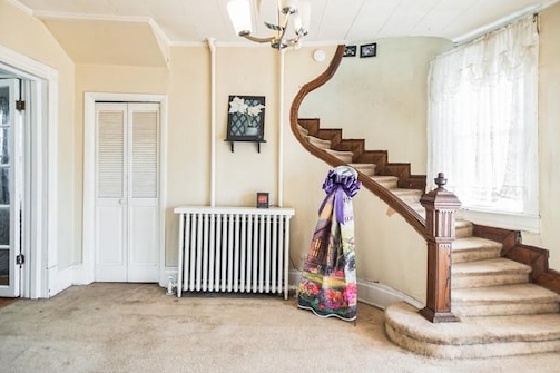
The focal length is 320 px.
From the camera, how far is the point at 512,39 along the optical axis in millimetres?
2714

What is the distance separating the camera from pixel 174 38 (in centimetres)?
338

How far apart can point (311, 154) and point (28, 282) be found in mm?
3027

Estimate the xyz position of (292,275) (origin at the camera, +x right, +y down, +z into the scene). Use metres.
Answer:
(0.13, 0.94, 3.46)

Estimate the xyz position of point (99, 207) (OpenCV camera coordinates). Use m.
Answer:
(-1.97, 0.22, 3.61)

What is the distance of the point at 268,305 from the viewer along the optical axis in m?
3.09

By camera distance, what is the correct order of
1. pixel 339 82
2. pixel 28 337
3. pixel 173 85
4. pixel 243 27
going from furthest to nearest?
pixel 339 82
pixel 173 85
pixel 28 337
pixel 243 27

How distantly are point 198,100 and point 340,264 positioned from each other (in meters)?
2.26

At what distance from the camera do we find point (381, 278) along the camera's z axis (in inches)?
120

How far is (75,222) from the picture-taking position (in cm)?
356

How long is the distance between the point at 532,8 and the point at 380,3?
1.29m

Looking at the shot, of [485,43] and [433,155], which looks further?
[433,155]

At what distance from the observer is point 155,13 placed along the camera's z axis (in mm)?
2846

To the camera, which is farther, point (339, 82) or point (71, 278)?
point (339, 82)

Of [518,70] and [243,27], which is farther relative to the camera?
[518,70]

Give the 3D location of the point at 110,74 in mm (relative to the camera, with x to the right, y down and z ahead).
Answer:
(-1825, -1222, 3470)

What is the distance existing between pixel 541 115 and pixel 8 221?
193 inches

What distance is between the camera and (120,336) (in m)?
2.50

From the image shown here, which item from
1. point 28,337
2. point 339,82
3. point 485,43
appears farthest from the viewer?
point 339,82

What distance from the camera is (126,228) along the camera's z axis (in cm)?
361

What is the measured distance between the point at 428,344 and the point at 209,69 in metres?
3.22

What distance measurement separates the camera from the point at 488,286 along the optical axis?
2.70 metres

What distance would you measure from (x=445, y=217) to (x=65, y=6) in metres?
3.57
